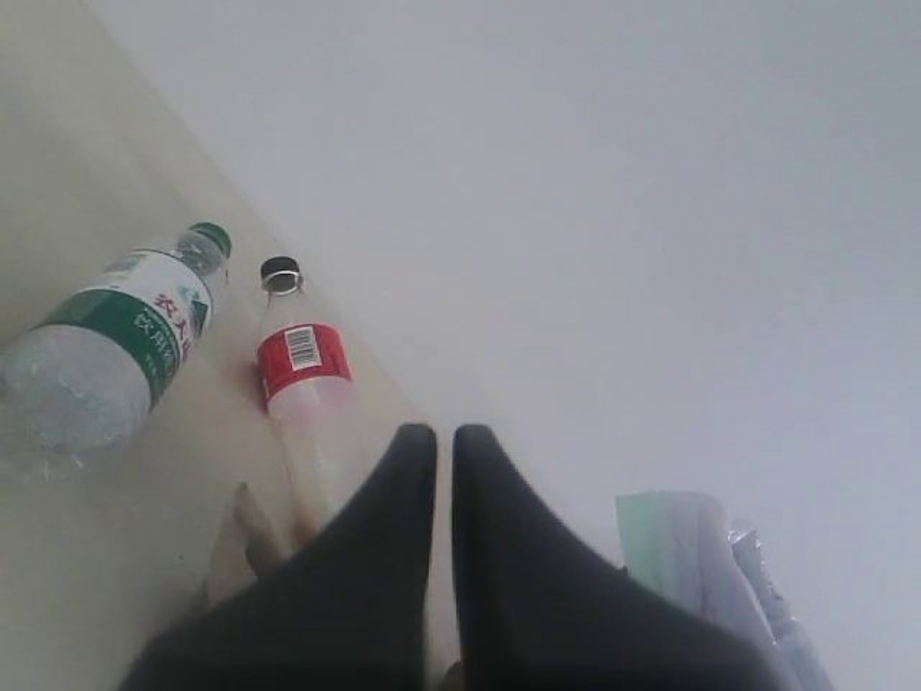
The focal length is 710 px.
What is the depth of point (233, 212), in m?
0.647
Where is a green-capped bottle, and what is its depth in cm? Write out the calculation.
Position in the image: (108, 353)
Edge pixels: (69, 297), (156, 404)
Size in pixels = sqrt((156 - 69)^2 + (404 - 297)^2) = 138 px
Real size: about 6.3 cm
Depth = focal length * real size / size in pixels = 710 * 6.3 / 138 = 32.4 cm
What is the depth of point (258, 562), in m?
0.357
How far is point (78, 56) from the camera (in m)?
0.554
